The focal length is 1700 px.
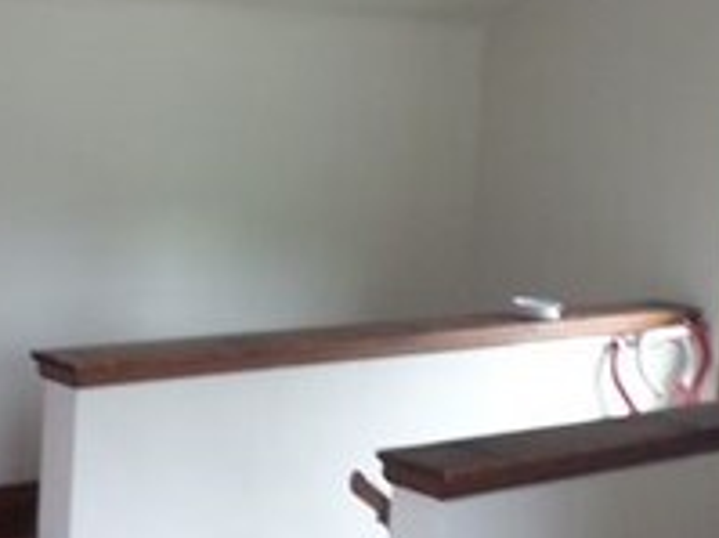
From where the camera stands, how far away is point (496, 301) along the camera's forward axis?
247 inches

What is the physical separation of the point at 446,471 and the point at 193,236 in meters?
2.41

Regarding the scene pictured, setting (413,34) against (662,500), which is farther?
(413,34)

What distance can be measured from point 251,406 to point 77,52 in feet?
4.42

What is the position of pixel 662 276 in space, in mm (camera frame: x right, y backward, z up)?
(1001, -5713, -25)

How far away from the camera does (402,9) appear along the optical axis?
5802 mm

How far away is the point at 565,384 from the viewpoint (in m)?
5.29

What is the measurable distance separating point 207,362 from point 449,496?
45.5 inches

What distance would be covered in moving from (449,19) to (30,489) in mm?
2260

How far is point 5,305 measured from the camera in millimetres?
4908

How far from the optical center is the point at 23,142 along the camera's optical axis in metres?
4.88

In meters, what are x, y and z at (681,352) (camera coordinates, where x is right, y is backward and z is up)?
(1.03, -5.57, -0.27)

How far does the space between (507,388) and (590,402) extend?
451 millimetres

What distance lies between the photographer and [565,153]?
5.98 metres

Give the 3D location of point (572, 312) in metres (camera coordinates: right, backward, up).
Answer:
(0.66, -5.32, -0.14)

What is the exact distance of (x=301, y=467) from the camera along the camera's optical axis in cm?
440

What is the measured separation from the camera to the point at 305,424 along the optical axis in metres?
4.40

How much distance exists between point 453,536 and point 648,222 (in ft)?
9.23

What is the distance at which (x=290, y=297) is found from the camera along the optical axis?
568 centimetres
